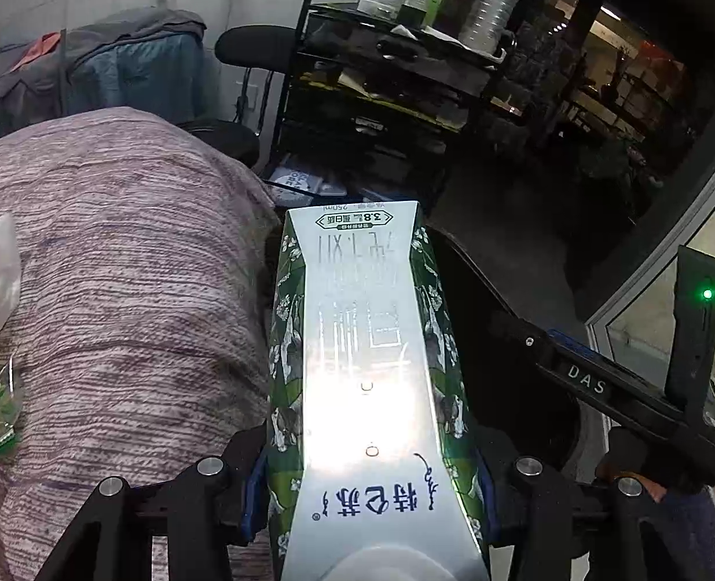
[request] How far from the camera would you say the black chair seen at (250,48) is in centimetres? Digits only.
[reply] 75.4
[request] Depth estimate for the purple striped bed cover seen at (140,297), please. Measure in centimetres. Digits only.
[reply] 16.9
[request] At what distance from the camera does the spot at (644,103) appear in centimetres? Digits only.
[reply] 262.9
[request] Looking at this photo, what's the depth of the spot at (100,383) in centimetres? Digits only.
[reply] 13.1
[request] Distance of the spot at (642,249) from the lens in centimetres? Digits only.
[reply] 106.9
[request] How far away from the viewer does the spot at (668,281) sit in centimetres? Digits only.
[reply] 104.0
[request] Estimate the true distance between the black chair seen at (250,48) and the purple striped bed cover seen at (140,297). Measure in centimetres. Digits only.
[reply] 88.8
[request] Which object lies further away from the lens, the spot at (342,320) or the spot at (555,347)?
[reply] spot at (555,347)
